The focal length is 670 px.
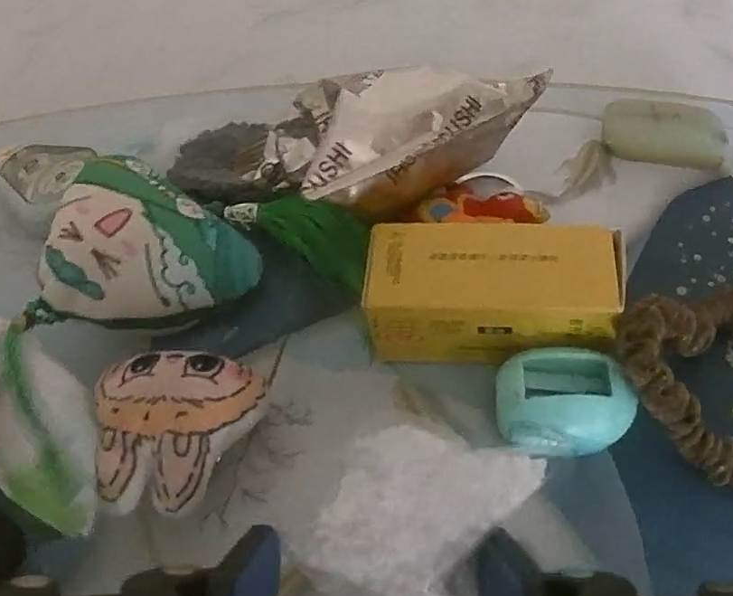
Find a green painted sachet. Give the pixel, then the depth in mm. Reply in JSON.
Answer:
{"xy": [126, 258], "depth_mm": 204}

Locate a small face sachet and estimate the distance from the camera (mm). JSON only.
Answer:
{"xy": [172, 420], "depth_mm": 172}

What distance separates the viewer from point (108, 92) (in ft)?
1.157

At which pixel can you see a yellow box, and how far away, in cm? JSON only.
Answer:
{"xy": [488, 289], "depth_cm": 18.1}

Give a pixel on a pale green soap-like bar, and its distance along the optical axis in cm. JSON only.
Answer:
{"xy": [669, 131], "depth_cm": 24.0}

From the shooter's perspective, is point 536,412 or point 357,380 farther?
point 357,380

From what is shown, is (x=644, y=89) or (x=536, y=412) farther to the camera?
(x=644, y=89)

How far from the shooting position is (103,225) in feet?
0.675

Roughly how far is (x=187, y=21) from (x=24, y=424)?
31.3 cm

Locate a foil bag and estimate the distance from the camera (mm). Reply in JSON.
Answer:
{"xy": [398, 131], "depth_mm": 210}

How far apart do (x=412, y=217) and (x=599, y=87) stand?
128 millimetres

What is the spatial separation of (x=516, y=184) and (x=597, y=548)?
0.462 ft

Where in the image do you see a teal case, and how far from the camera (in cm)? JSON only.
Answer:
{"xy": [565, 402], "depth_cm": 16.7}

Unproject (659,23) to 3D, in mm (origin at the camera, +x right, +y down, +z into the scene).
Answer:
(154, -152, 316)

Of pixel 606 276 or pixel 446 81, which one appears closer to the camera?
pixel 606 276

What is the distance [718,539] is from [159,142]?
0.284 m

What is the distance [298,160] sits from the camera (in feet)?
0.768

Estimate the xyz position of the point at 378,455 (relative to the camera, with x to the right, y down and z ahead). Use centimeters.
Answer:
(0.3, 3.7, 15.5)

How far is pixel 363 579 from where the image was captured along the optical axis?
0.445 ft

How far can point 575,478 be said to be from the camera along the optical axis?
17.4 cm

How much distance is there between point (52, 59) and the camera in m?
0.406

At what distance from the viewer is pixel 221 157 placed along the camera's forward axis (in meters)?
0.260

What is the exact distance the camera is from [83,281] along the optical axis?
7.94 inches
